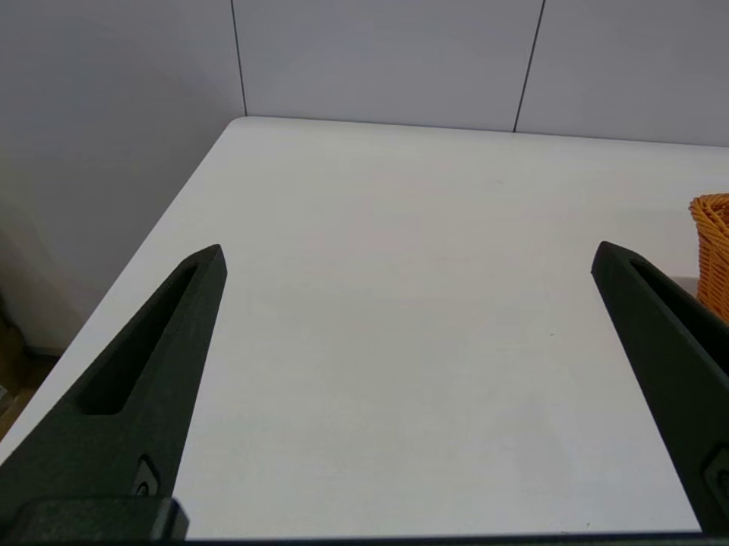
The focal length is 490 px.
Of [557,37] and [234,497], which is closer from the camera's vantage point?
[234,497]

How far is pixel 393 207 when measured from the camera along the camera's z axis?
53.9cm

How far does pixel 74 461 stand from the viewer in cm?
6.6

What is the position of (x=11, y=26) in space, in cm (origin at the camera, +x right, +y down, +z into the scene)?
(-46.7, -32.6, 66.4)

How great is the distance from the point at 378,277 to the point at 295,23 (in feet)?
1.275

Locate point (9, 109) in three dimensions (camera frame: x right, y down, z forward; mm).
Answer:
(-529, -244, 746)

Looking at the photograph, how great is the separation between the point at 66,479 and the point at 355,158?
586mm

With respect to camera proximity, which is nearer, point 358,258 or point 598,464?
point 598,464

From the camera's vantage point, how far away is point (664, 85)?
0.663 meters

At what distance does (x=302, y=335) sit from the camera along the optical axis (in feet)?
1.268

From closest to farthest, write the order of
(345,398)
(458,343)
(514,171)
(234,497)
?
1. (234,497)
2. (345,398)
3. (458,343)
4. (514,171)

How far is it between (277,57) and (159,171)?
0.280 metres

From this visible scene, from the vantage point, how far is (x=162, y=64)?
679mm

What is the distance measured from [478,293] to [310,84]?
41.2 cm

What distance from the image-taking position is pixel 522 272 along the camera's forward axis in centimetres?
46.3

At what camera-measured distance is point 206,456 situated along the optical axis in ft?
0.999

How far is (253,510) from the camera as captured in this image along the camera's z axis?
0.280 metres

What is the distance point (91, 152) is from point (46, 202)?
15.4cm

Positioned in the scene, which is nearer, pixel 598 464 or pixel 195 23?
pixel 598 464

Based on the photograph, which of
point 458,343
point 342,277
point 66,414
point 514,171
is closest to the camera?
point 66,414

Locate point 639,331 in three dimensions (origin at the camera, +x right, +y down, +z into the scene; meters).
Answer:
(0.058, 0.012, 0.101)

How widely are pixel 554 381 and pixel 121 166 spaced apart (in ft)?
2.386

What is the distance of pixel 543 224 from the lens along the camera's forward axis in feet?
1.746
